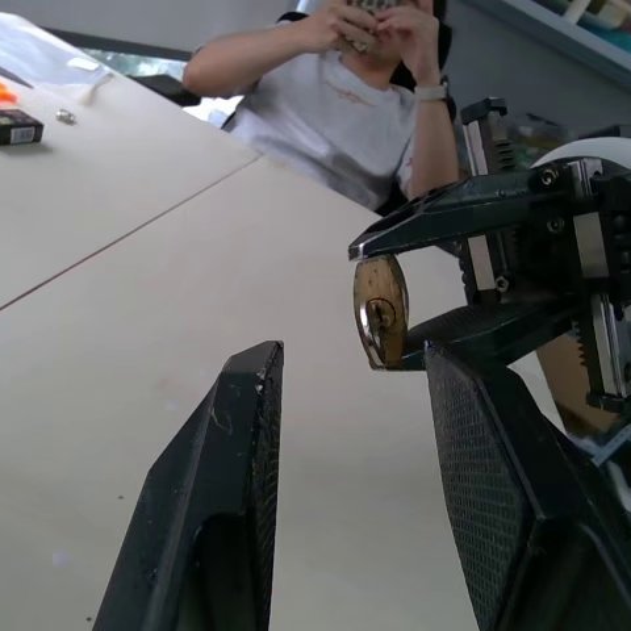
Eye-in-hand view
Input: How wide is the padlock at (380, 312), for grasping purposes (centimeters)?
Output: 1.2 centimeters
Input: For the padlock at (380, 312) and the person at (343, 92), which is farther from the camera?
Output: the person
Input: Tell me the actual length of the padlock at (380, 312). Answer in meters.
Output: 0.025 meters
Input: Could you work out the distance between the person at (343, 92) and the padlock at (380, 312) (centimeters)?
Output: 97.3 centimeters
